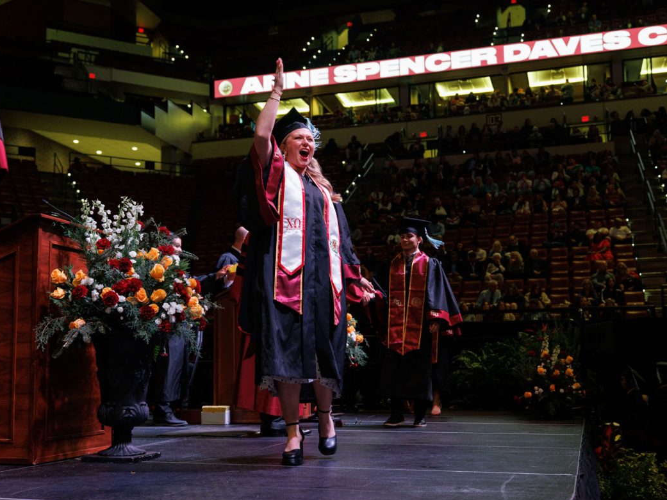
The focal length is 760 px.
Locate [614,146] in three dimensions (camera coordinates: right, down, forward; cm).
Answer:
(698, -258, 1916)

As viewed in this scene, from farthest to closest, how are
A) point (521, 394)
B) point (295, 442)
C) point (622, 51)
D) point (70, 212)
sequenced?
point (622, 51), point (70, 212), point (521, 394), point (295, 442)

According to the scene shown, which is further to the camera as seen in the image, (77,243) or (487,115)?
(487,115)

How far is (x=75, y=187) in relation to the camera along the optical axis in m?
19.7

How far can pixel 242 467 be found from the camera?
3444 millimetres

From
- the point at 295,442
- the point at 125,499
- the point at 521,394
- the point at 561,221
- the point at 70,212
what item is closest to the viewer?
the point at 125,499

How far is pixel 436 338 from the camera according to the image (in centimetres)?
679

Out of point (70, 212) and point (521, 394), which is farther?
point (70, 212)

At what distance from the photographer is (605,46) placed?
874 inches

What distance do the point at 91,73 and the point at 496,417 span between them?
19854 millimetres

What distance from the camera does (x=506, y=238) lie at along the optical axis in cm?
1457

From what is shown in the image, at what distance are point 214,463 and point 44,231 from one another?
141 centimetres

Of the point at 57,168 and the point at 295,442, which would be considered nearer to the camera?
the point at 295,442

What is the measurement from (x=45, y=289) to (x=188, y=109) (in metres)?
23.0

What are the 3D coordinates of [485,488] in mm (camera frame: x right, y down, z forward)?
(543, 855, 2738)

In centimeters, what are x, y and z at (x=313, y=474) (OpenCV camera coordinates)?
(-8, 93, 316)

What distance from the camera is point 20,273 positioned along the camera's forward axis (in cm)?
369

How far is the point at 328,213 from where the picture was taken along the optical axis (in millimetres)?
3915

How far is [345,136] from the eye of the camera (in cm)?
2382

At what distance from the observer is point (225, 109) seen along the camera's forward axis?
88.4ft

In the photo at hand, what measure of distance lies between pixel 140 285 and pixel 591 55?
2240cm

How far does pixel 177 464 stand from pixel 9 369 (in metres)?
0.94

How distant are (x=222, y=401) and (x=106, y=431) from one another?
2.39 meters
